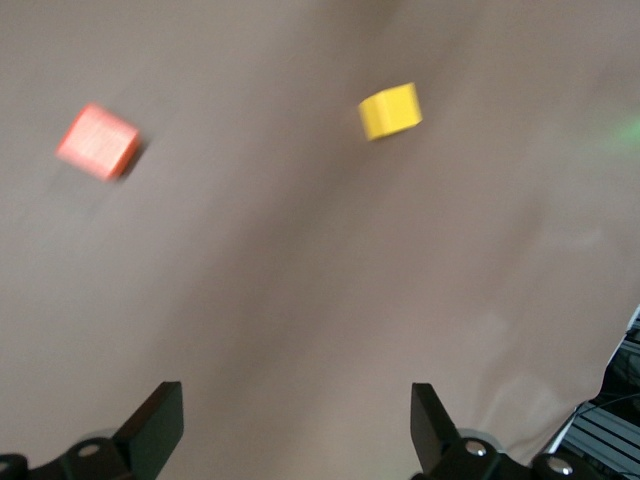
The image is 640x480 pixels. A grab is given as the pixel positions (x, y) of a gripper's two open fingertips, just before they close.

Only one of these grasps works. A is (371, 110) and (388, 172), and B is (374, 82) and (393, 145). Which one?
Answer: B

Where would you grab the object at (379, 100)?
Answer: [[375, 81], [397, 144]]

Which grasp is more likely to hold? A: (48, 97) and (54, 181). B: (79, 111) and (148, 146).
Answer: B

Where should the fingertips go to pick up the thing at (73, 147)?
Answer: [[68, 123], [140, 165]]

